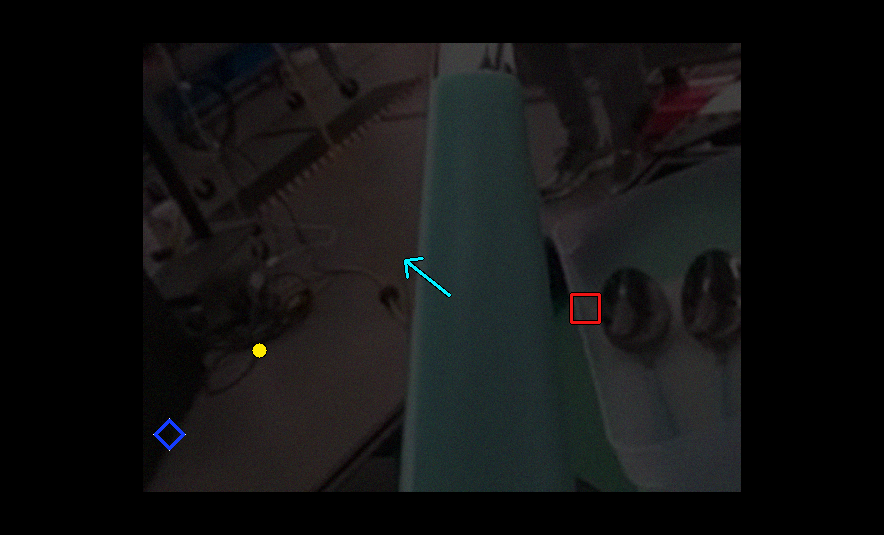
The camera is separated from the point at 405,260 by 3.34 m.
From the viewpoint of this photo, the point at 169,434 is 2.87 m away.
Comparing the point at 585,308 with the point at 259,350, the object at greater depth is the point at 259,350.
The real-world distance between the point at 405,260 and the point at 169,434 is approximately 1.05 m.
